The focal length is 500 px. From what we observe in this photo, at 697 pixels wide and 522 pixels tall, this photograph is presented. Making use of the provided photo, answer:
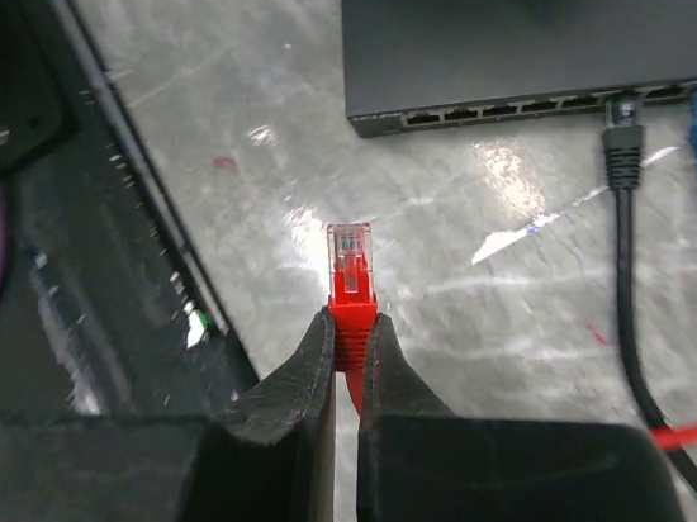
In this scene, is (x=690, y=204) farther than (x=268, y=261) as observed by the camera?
No

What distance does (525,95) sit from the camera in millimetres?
175

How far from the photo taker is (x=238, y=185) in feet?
0.743

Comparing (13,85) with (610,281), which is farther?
(13,85)

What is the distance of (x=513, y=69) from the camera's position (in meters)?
0.177

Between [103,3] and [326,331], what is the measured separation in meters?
0.225

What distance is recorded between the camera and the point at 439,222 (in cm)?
20.3

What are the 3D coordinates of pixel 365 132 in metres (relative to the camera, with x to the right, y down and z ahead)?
(0.007, -0.053, 0.206)

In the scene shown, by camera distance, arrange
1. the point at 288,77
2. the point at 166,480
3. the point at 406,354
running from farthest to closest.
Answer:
the point at 288,77
the point at 406,354
the point at 166,480

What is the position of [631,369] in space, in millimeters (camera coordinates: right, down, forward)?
(104, 40, 178)

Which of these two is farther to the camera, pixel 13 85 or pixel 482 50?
pixel 13 85

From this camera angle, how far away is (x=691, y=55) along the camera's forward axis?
0.531 feet

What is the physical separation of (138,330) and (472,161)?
165 millimetres

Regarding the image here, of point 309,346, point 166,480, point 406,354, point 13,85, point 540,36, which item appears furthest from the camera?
point 13,85

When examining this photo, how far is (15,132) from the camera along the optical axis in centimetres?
24.7

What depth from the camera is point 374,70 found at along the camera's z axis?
18.9 centimetres

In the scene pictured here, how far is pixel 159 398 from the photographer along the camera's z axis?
0.226 m

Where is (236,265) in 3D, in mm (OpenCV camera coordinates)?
(-50, 2, 224)

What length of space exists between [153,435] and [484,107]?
0.176 metres

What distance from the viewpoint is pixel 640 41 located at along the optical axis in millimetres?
166

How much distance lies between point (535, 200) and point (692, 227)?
0.058m

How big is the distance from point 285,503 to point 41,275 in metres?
0.236

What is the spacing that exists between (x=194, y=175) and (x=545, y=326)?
0.166 metres
